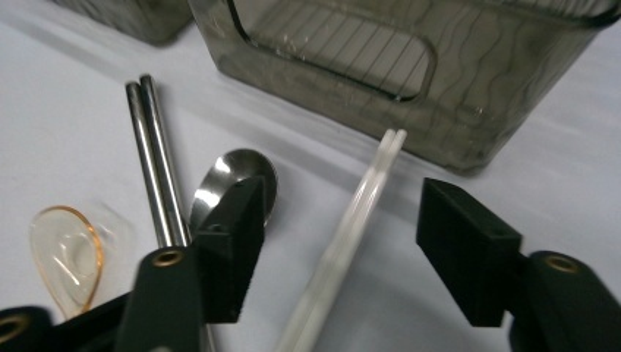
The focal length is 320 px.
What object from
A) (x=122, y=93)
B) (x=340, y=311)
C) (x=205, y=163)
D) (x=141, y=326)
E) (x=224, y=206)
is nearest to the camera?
(x=141, y=326)

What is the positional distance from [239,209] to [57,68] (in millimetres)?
199

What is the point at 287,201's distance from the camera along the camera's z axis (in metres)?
0.141

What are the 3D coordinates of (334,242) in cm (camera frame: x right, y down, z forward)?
(1.0, 2.7, 12.8)

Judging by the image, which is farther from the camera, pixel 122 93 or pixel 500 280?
pixel 122 93

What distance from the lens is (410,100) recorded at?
0.118 m

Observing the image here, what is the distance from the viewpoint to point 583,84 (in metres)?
0.155

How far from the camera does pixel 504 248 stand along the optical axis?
6.5cm

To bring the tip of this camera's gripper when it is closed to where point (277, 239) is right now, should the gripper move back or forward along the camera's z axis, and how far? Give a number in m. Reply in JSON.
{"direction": "forward", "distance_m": 0.021}

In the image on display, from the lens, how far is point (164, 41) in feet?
0.626

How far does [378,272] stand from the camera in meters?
0.124

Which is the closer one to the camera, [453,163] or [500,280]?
[500,280]

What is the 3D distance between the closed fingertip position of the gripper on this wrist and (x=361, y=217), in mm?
25

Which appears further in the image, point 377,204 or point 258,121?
point 258,121

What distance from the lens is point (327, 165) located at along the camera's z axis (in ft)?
0.483

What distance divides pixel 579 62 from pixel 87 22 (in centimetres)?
29.6

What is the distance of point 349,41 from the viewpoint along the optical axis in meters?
0.178

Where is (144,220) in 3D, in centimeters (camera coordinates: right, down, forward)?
(-7.4, 2.0, 14.1)

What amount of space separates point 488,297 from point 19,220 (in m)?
0.191

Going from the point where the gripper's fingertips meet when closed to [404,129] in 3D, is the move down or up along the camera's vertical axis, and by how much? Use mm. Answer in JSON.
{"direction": "up", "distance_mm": 26}

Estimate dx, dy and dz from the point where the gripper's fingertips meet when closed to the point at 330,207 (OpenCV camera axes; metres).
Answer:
(0.000, 0.007, 0.025)

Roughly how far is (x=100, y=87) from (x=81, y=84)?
14 mm

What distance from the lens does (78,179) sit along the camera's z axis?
0.155 metres

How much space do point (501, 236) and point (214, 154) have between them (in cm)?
12.7

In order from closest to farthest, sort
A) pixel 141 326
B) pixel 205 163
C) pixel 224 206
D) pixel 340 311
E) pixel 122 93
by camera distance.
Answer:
pixel 141 326, pixel 224 206, pixel 340 311, pixel 205 163, pixel 122 93

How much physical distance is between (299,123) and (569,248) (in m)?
0.124

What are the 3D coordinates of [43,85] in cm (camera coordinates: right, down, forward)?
(-16.0, -5.4, 18.9)
